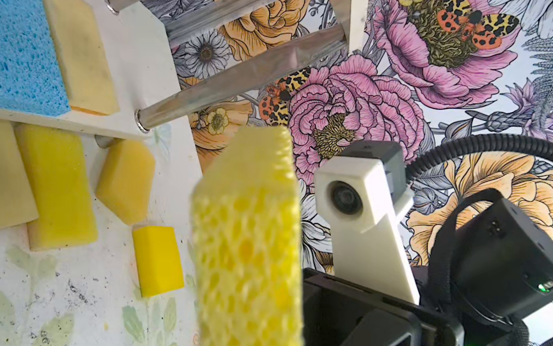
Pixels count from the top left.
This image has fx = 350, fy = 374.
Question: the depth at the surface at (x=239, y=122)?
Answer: 85.3 cm

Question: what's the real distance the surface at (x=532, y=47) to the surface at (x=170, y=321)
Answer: 83.7 cm

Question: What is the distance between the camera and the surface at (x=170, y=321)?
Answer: 49.8 cm

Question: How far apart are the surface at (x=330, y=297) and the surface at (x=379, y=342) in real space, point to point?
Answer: 4.2 cm

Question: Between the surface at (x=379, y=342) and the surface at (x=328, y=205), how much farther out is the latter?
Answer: 3.1 cm

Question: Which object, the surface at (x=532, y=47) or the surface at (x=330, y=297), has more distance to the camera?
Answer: the surface at (x=532, y=47)

